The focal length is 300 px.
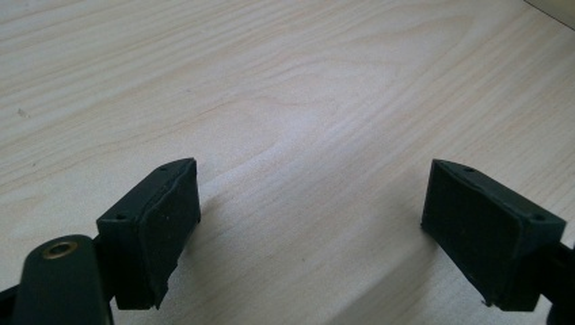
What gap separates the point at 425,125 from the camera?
132 millimetres

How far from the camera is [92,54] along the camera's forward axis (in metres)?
0.145

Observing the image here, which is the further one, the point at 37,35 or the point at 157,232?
the point at 37,35

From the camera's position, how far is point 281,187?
11.7 cm

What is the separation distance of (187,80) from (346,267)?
0.356 ft

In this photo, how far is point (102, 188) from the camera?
4.51 inches

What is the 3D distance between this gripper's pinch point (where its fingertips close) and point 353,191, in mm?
17

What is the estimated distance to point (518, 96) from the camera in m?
0.140

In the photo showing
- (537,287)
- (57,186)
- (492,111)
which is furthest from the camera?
(492,111)

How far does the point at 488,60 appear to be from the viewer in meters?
0.150

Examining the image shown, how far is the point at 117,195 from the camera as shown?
0.373 feet

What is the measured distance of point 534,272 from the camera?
66mm

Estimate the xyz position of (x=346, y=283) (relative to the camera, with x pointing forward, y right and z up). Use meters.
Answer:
(0.102, 0.020, -0.042)

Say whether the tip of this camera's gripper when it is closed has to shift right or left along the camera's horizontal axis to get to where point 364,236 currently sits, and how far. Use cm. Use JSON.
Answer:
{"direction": "right", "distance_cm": 1.9}

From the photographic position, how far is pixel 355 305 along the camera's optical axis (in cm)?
9.9

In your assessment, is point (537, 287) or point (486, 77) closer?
point (537, 287)

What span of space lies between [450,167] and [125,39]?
0.160m

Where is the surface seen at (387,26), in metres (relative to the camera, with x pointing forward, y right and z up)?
(0.160, 0.054, 0.075)

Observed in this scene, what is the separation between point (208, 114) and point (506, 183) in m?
0.130

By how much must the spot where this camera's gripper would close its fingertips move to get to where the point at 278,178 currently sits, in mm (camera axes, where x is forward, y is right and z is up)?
(5, -13, 1)

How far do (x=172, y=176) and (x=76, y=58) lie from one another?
0.112 meters

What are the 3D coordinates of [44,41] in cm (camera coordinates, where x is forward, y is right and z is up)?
(14.9, -12.4, 6.2)

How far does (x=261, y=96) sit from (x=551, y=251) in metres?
0.112

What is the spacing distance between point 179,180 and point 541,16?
21.3 cm

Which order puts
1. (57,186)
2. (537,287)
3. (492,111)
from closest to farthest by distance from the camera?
1. (537,287)
2. (57,186)
3. (492,111)

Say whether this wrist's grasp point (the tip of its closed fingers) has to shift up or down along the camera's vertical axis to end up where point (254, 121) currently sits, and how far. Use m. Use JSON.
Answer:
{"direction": "up", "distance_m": 0.026}
